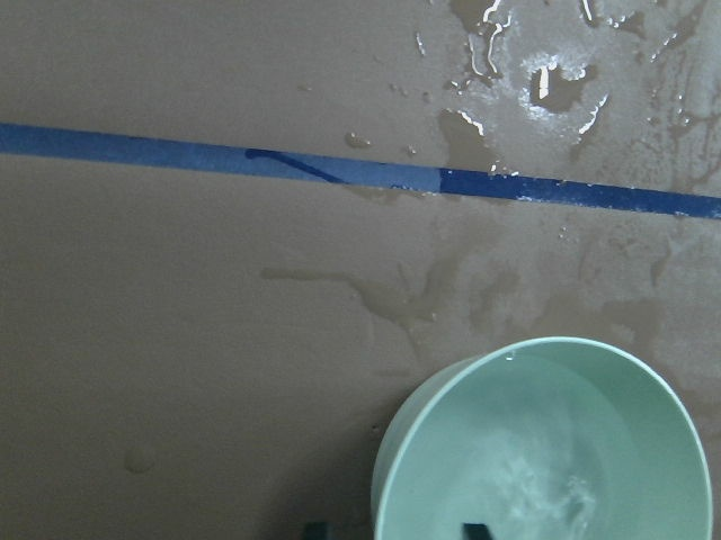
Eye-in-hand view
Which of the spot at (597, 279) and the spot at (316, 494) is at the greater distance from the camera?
spot at (597, 279)
